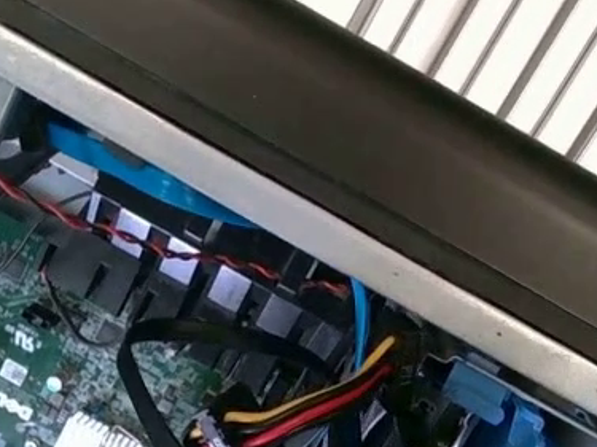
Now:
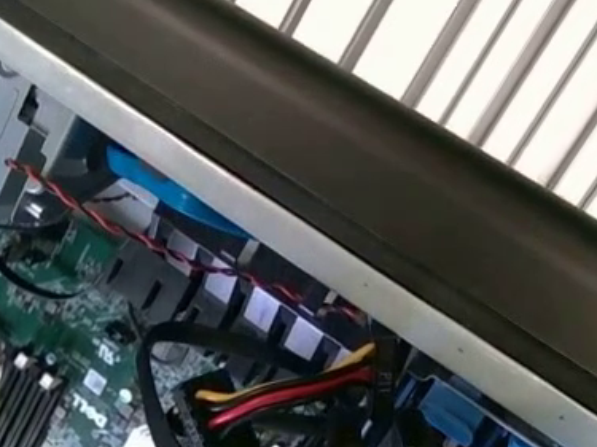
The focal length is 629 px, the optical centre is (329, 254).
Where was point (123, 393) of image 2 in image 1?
[51, 381]
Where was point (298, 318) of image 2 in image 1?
[272, 296]
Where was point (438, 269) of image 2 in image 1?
[475, 253]
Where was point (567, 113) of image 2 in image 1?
[507, 58]
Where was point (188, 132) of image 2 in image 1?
[175, 111]
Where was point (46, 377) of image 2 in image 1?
out of view
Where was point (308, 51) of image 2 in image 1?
[309, 12]
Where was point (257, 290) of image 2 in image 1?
[223, 269]
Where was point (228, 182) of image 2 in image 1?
[229, 167]
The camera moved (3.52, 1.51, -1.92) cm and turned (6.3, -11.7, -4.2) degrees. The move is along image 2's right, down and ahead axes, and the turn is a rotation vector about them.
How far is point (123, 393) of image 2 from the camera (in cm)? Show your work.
Match in image 1: (51, 381)
Lens distortion: small
Without the rotation = (51, 381) rotated by (-6.3, 11.7, 4.2) degrees = (178, 428)
Parallax in x = 178 − 123 = 55 px
Pixels from centre = 178 − 329 = -151 px
Depth = (focal length × move right − pixels from centre × move ahead) / parallax = (629 × 3.52 − (-151) × (-1.92)) / 55 = (2214.08 − 289.92) / 55 = 1924.16 / 55 = 35.0 cm
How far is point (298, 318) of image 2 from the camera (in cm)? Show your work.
Match in image 1: (272, 296)
Lens distortion: small
Without the rotation = (272, 296) rotated by (-6.3, 11.7, 4.2) degrees = (395, 367)
Parallax in x = 395 − 298 = 97 px
Pixels from centre = 395 − 329 = 66 px
Depth = (focal length × move right − pixels from centre × move ahead) / parallax = (629 × 3.52 − 66 × (-1.92)) / 97 = (2214.08 − (-126.72)) / 97 = 2340.8 / 97 = 24.1 cm
